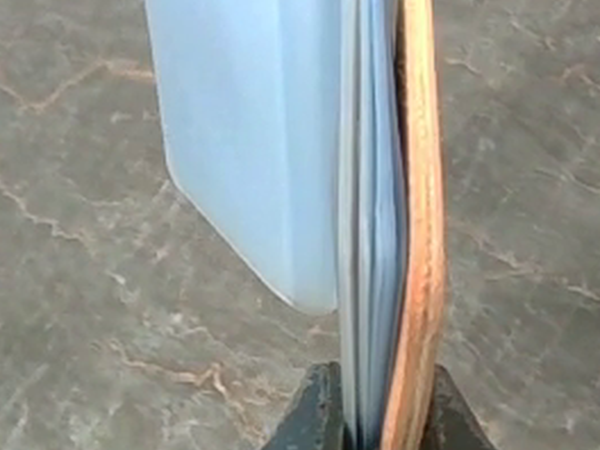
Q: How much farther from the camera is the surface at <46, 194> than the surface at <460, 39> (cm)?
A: 10.9 centimetres
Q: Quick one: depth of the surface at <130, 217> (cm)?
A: 42.7 centimetres
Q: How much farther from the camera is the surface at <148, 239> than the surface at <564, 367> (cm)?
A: 14.1 centimetres
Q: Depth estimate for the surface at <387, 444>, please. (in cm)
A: 10.7 centimetres
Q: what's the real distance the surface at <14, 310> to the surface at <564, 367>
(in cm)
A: 26.1 centimetres
